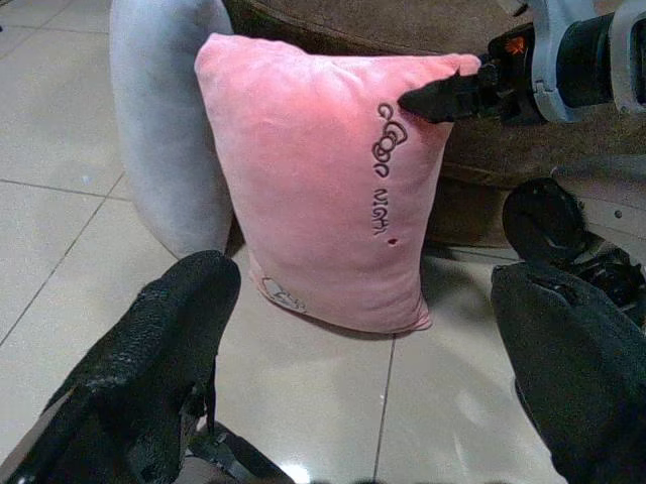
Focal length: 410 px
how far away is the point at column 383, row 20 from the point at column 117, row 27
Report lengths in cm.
The direct distance between the point at column 117, row 27 and the point at column 383, row 20 works out to 29.9 cm.
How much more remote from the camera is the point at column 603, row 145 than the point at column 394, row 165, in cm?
The offset in depth of the point at column 603, row 145 relative to the point at column 394, row 165 is 5.9 cm.
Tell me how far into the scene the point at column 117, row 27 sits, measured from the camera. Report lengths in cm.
The camera depth at the point at column 117, row 27 is 45.6 cm.
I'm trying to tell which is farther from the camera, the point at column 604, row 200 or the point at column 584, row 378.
Looking at the point at column 604, row 200 and the point at column 584, row 378, the one further back is the point at column 604, row 200.
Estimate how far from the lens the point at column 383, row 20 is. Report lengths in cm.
Along the camera's viewing axis, the point at column 383, row 20 is 37.9 cm out.
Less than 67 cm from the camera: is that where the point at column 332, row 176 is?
Yes
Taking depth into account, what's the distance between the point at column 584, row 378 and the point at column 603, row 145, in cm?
As the crow flies, the point at column 584, row 378 to the point at column 603, row 145 is 44.0 cm.
